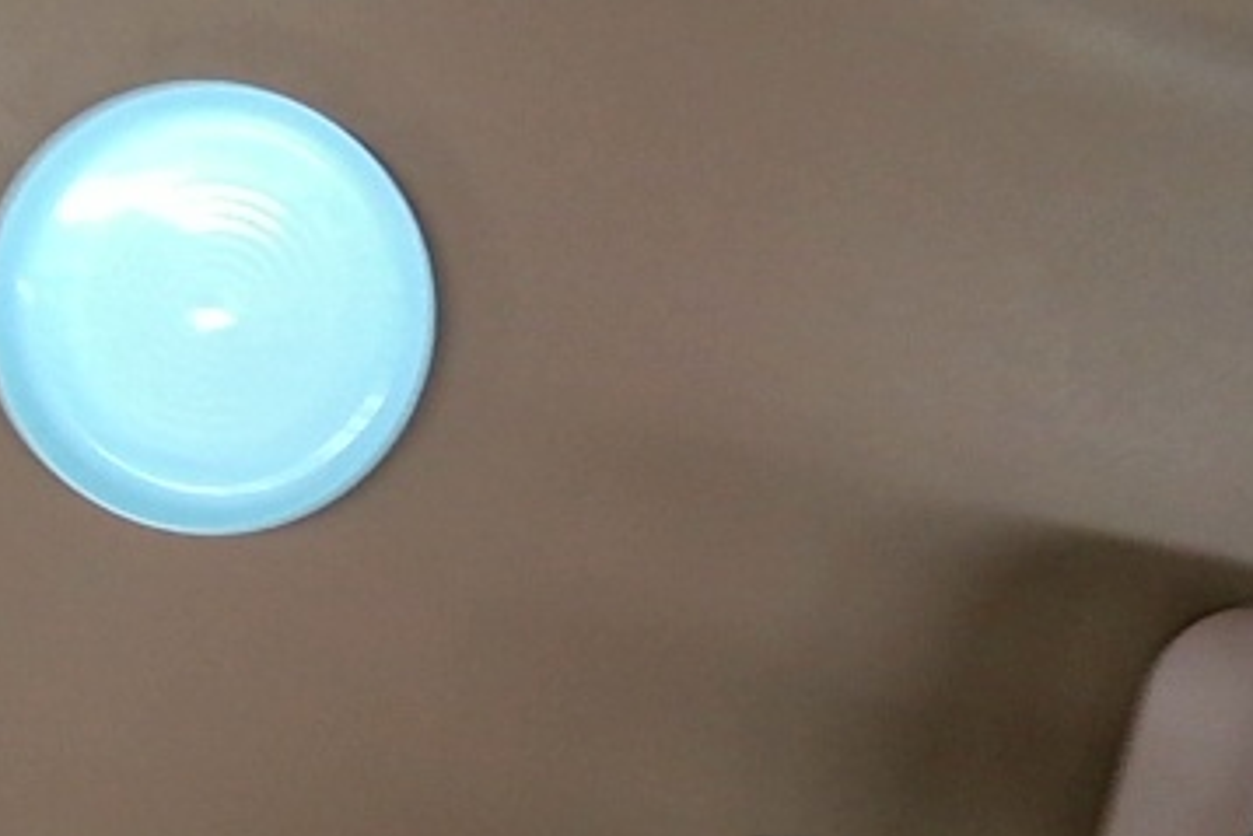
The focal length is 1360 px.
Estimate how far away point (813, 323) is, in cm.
58.3
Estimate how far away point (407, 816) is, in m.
0.597
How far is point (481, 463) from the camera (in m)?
0.586
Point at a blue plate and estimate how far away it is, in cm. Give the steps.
Pixel: (204, 285)
Endpoints: (206, 82), (206, 533)
Span in pixels = 533 - 82 = 451 px
Actual span: about 18.9 cm
Distance = focal length * actual span / span in pixels = 1360 * 18.9 / 451 = 57.0 cm
